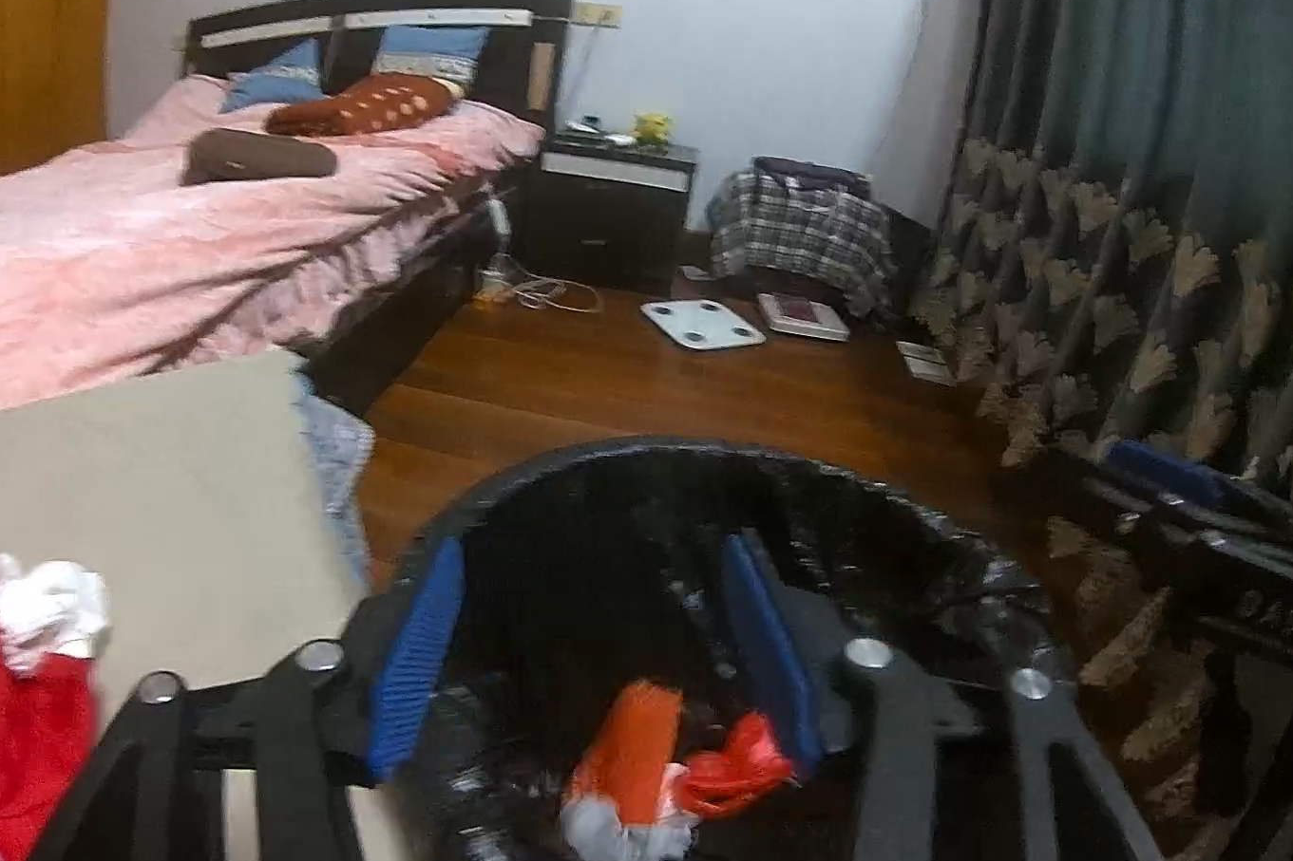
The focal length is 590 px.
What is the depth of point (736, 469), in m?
0.369
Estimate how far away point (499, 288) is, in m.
1.735
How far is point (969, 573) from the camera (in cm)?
27.7
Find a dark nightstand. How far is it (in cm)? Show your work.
Position in the image: (604, 221)
Edge pixels: (527, 201), (684, 222)
Size in pixels = √((684 − 527)² + (222 − 201)²) = 158 px
True size ≈ 50.6 cm
Depth = focal length × true size / size in pixels = 590 × 50.6 / 158 = 188.9 cm
